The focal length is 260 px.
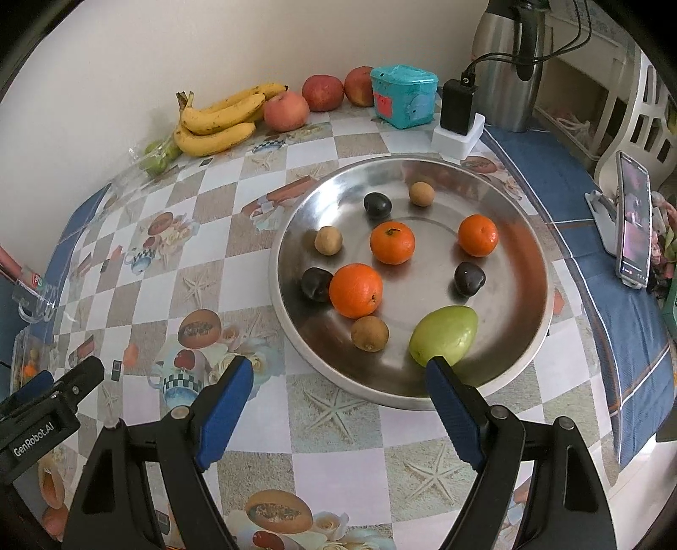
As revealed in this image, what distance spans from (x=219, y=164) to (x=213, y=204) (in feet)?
0.316

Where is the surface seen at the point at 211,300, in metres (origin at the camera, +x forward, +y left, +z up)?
(0.233, 0.123, -0.009)

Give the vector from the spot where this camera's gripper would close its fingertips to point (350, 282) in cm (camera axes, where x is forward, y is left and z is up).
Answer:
(5.2, -0.8, 4.2)

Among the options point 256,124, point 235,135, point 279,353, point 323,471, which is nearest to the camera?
point 323,471

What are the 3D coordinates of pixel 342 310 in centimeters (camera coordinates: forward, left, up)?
(18.6, -0.3, -1.4)

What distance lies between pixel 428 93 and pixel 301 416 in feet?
1.349

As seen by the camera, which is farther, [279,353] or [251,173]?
[251,173]

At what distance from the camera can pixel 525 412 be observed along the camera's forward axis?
14.7 centimetres

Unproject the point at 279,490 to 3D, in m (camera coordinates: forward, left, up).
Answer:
(0.149, 0.043, -0.150)

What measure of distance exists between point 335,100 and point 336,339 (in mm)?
396

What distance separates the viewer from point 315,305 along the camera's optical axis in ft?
0.678

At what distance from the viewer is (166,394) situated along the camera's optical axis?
192mm

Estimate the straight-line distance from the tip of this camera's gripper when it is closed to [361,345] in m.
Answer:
0.052

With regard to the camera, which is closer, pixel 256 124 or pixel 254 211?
pixel 254 211

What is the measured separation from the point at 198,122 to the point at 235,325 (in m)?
0.362

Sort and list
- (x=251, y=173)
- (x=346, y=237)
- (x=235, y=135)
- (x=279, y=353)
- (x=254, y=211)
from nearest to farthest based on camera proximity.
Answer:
(x=279, y=353) → (x=346, y=237) → (x=254, y=211) → (x=251, y=173) → (x=235, y=135)

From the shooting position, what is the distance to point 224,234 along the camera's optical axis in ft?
0.886

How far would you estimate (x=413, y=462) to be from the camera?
0.148 meters

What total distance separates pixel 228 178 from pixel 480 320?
34.8 cm

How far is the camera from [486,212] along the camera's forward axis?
22.0 cm

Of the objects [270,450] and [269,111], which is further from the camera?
[269,111]

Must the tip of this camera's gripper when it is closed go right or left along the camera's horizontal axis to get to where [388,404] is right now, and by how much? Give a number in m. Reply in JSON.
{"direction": "right", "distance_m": 0.029}

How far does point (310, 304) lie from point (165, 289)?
18.2cm

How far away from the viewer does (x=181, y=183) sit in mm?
340

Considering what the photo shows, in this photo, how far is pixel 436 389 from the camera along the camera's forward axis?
9.9 centimetres

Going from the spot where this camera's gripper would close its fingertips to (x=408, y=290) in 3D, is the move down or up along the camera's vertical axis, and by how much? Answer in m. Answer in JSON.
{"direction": "up", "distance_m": 0.037}

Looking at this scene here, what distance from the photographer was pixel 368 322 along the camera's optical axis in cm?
17.9
